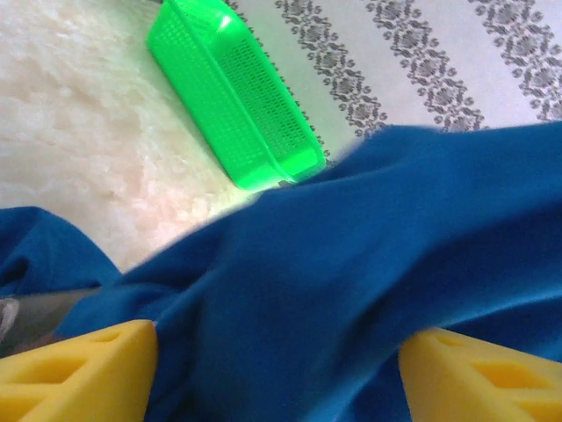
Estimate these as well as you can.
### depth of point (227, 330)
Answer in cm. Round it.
approx. 9 cm

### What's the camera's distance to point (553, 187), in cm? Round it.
approx. 8 cm

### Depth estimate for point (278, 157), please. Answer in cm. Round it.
approx. 73 cm

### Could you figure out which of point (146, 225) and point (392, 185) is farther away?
point (146, 225)

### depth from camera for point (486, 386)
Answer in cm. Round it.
approx. 6 cm

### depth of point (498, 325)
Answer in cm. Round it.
approx. 9 cm

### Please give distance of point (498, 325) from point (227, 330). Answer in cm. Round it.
approx. 7 cm

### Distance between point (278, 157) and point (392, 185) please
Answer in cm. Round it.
approx. 65 cm

